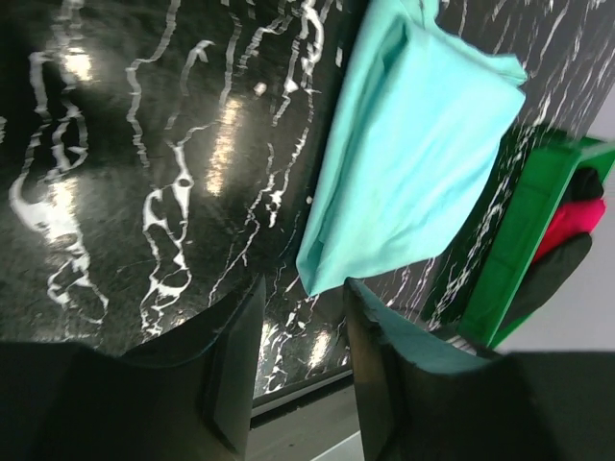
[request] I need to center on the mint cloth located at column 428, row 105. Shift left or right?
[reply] Right!
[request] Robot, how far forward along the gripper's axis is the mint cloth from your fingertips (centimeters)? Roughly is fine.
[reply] Roughly 17 cm ahead of the tips.
